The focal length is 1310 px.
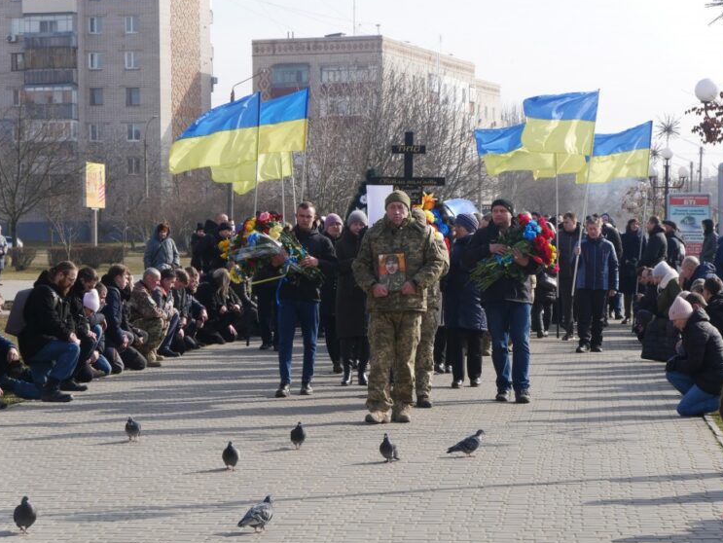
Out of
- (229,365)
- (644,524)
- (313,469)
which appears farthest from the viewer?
(229,365)

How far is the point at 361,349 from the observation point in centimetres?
1507

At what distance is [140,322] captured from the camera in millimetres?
17609

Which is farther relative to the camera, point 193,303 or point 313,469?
point 193,303

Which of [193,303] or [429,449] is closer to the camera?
[429,449]

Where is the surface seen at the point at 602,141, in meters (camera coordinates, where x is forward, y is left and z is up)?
(27.22, -5.03, 2.71)

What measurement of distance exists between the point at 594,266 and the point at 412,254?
24.9 feet

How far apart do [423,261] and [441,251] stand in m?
0.20

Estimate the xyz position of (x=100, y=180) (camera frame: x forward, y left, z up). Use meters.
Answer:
(45.79, 9.14, 3.19)

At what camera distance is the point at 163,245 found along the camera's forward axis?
2282 centimetres

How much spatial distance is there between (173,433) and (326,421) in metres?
1.45

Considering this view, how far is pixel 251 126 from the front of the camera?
19897 mm

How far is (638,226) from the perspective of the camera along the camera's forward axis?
27.2 metres

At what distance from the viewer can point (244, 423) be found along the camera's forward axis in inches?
479

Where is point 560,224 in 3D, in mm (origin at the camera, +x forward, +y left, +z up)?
(23813, -3619, 860)

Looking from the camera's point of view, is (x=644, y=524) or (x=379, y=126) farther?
(x=379, y=126)

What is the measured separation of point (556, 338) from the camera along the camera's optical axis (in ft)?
72.3

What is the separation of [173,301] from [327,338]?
10.8 feet

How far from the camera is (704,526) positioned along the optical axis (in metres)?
7.69

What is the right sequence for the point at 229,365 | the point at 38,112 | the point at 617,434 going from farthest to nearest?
1. the point at 38,112
2. the point at 229,365
3. the point at 617,434

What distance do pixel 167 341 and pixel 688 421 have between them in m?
8.82

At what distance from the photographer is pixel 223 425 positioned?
1209cm

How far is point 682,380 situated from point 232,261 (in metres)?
5.11
